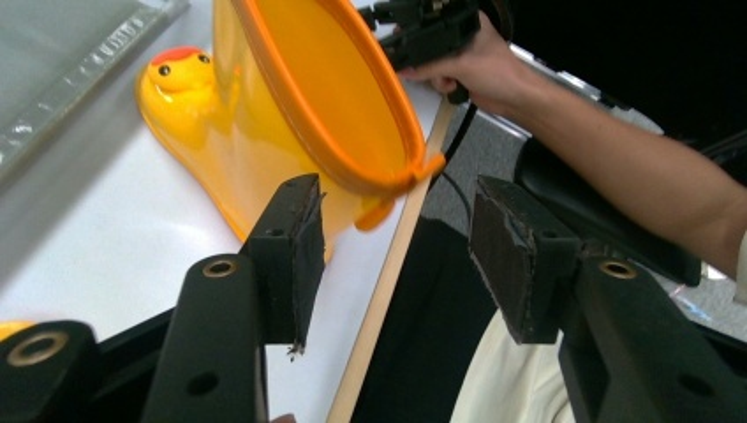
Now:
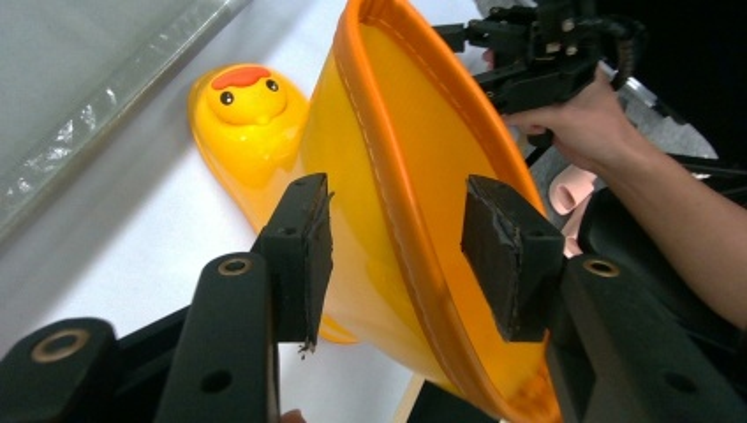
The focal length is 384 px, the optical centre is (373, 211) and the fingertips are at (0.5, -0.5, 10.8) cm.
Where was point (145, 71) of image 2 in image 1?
[95, 67]
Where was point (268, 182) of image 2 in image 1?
[205, 141]
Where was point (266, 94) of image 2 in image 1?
[199, 65]
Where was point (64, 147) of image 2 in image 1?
[24, 131]
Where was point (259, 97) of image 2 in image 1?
[193, 68]
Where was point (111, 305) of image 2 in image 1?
[78, 265]
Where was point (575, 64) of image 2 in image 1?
[457, 13]
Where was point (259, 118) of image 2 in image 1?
[194, 84]
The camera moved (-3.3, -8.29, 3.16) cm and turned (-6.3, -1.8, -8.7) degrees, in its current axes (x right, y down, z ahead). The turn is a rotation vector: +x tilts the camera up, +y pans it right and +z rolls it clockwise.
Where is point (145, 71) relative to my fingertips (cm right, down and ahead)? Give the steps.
Same point in image 1: (95, 67)
Lens distortion: small
Corrected for the turn = (95, 67) rotated by (6.3, 1.8, 8.7) degrees = (127, -21)
Parallax in y = -21 - 71 = -92 px
Pixels from centre = -21 - 211 = -232 px
Depth = (focal length * move down - pixels from centre * move ahead) / parallax = (384 * (-8.29) - (-232) * 3.16) / (-92) = (-3183.36 - (-733.12)) / (-92) = -2450.24 / (-92) = 26.6 cm
Right of the camera ≈ -16.0 cm
Down from the camera ≈ -9.9 cm
Offset = (right, down, depth) - fingertips = (-16.0, -9.9, 26.6) - (0.5, -0.5, 10.8) = (-16.5, -9.4, 15.8) cm
Would the fingertips close on that exact spot? no
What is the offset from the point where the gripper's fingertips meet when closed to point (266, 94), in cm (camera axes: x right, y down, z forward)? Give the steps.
Same point in image 1: (199, 65)
Lens distortion: small
Corrected for the turn = (199, 65) rotated by (6.3, 1.8, 8.7) degrees = (233, -9)
Parallax in y = -9 - 94 = -103 px
Pixels from centre = -9 - 211 = -220 px
Depth = (focal length * move down - pixels from centre * move ahead) / parallax = (384 * (-8.29) - (-220) * 3.16) / (-103) = (-3183.36 - (-695.2)) / (-103) = -2488.16 / (-103) = 24.2 cm
Right of the camera = (x - centre x) * depth / focal length = (266 - 373) * 24.2 / 384 = -6.7 cm
Down from the camera = (y - centre y) * depth / focal length = (94 - 211) * 24.2 / 384 = -7.4 cm
Offset = (right, down, depth) - fingertips = (-6.7, -7.4, 24.2) - (0.5, -0.5, 10.8) = (-7.2, -6.9, 13.4) cm
Would the fingertips close on that exact spot? no
